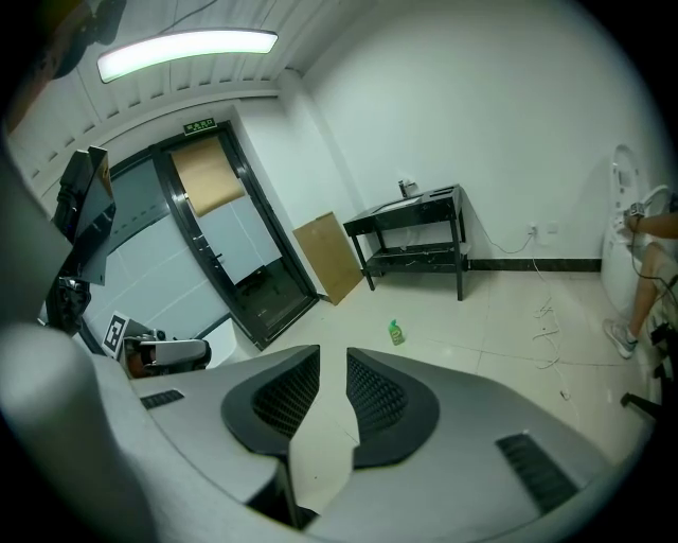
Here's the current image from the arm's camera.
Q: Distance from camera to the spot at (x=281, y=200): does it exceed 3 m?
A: No.
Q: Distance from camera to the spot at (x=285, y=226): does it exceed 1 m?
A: Yes.
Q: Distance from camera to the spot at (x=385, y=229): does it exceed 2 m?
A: No.
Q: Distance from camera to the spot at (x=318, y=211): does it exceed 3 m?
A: No.
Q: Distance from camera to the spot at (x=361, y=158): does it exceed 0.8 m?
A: Yes.
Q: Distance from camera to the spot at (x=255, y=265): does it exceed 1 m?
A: Yes.
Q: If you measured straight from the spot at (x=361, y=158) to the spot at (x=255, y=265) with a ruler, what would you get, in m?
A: 1.61 m.
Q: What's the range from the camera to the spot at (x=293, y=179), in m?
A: 1.56 m.
